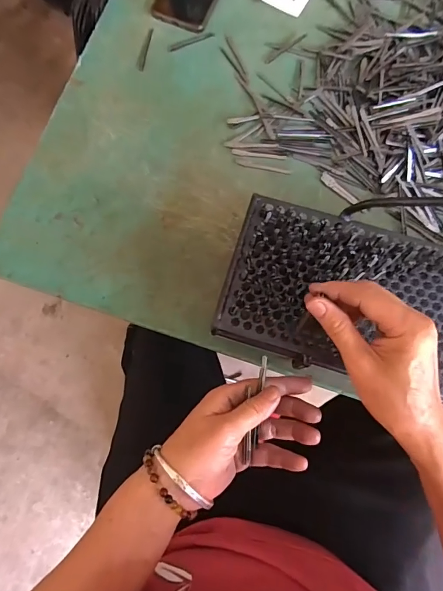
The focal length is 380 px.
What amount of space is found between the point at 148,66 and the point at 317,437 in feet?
1.59

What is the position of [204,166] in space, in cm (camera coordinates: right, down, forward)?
(-2.1, -15.6, 45.7)

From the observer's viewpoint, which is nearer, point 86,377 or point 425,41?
point 425,41

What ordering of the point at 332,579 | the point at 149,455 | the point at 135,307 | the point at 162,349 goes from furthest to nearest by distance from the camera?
the point at 162,349
the point at 135,307
the point at 332,579
the point at 149,455

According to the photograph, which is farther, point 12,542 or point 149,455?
point 12,542

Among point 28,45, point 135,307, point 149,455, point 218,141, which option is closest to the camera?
point 149,455

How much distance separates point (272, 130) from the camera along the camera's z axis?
1.534 ft

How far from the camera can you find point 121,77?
487mm

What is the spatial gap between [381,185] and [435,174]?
0.225 ft

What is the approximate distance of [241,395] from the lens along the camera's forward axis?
0.32 meters

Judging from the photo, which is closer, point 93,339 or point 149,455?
point 149,455

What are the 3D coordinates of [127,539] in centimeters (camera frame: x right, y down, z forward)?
(-6.9, 17.8, 27.6)

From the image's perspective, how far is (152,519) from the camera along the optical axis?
28.1cm

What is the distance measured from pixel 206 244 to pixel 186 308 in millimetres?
79

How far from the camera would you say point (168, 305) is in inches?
16.51

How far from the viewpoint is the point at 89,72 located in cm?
48.7

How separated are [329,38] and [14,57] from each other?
1.27 m

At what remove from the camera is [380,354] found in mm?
265

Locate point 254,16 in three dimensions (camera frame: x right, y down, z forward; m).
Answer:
(0.045, -0.383, 0.517)

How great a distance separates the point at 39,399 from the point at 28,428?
3.51 inches

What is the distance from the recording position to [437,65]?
478mm

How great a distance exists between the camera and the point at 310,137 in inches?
18.42

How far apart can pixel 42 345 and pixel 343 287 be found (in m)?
0.95
